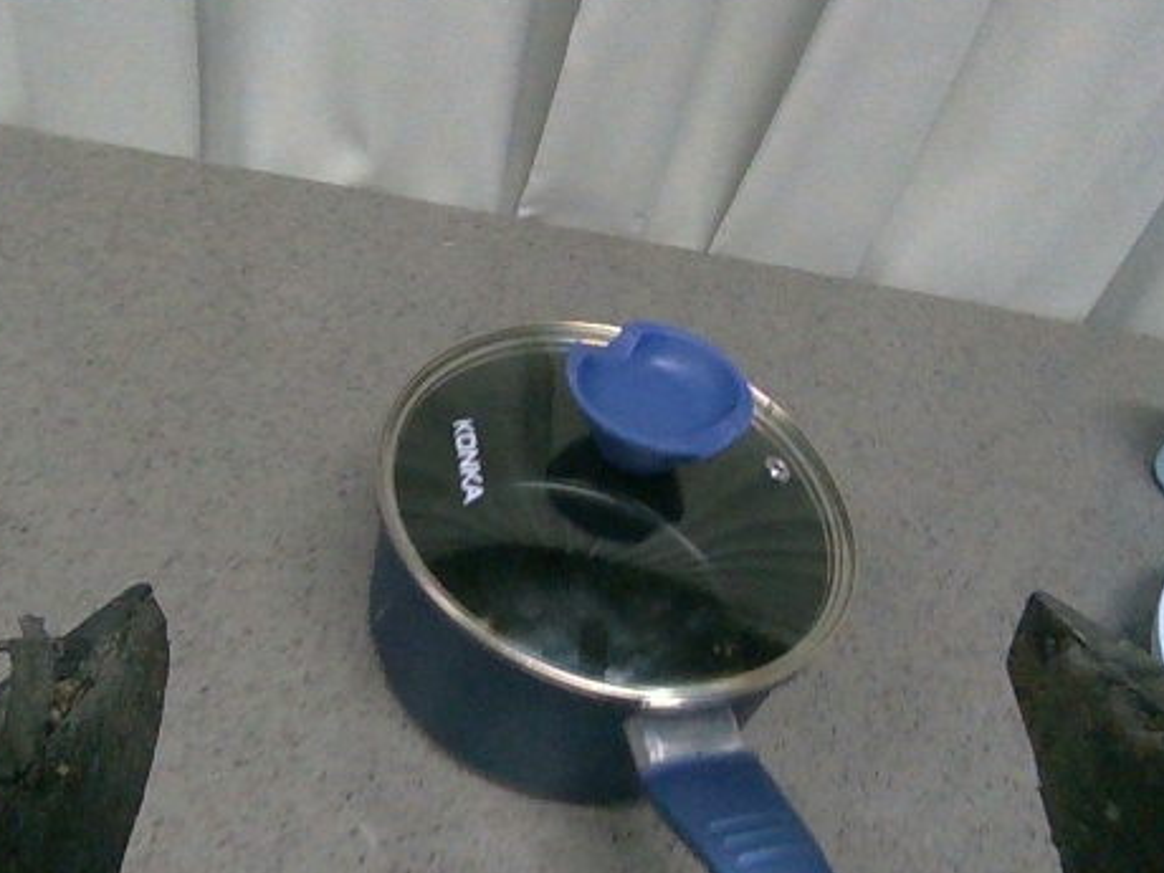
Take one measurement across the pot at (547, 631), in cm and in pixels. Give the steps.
Actual span ~ 13.5 cm
Edges: (405, 709), (795, 669)
Apparent span = sqrt((795 - 405)**2 + (709 - 669)**2) = 392 px
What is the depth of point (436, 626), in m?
0.311
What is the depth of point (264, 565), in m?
0.404
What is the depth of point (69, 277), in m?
0.512
